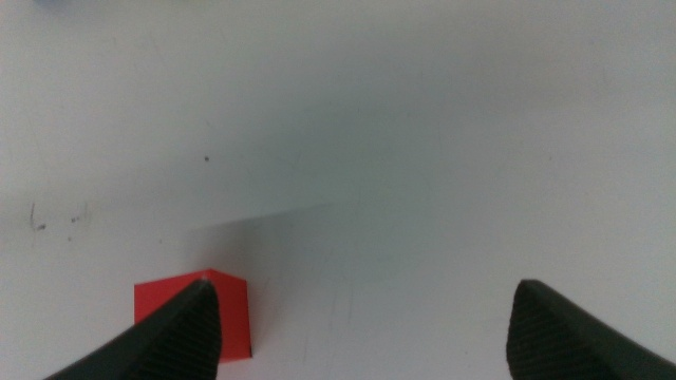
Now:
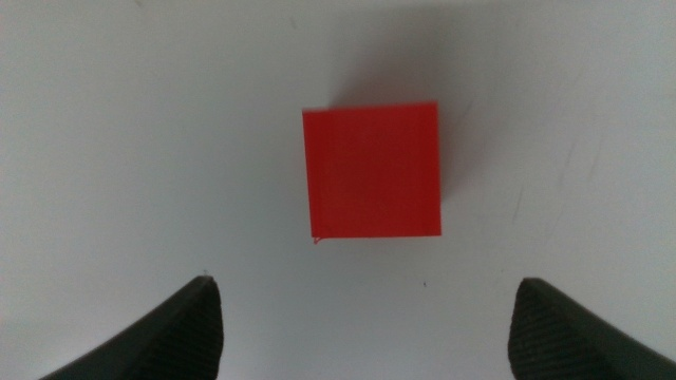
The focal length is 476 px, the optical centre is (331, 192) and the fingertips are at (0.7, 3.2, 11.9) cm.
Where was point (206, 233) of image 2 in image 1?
out of view
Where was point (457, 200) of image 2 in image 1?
[265, 350]
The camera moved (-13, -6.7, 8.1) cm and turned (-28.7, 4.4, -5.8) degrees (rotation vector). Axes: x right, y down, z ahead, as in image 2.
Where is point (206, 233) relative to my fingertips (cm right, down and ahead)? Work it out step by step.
Match in image 1: out of view, so can't triangulate
Depth: about 24.3 cm
Right of the camera = (x - centre x) * depth / focal length = (206 - 331) * 24.3 / 476 = -6.4 cm
Down from the camera = (y - centre y) * depth / focal length = (233 - 192) * 24.3 / 476 = 2.1 cm
From the fingertips = (right, down, depth) - fingertips = (-6.4, 2.1, 24.3) - (0.7, 3.2, 11.9) = (-7.1, -1.1, 12.4) cm
Between the fingers? no
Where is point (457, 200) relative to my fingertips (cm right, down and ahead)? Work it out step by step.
Match in image 1: (265, 350)
Lens distortion: small
Corrected for the turn = (265, 350) rotated by (28.7, -4.4, 5.8) degrees = (226, 97)
Disparity in x = 226 - 457 = -231 px
Pixels from centre = 226 - 331 = -105 px
Depth = (focal length * move right - pixels from centre * move ahead) / disparity = (476 * (-13) - (-105) * 8.1) / (-231) = (-6188 - (-850.5)) / (-231) = -5337.5 / (-231) = 23.1 cm
Right of the camera = (x - centre x) * depth / focal length = (457 - 331) * 23.1 / 476 = 6.1 cm
Down from the camera = (y - centre y) * depth / focal length = (200 - 192) * 23.1 / 476 = 0.4 cm
From the fingertips = (right, down, depth) - fingertips = (6.1, 0.4, 23.1) - (0.7, 3.2, 11.9) = (5.4, -2.8, 11.2) cm
Between the fingers? no
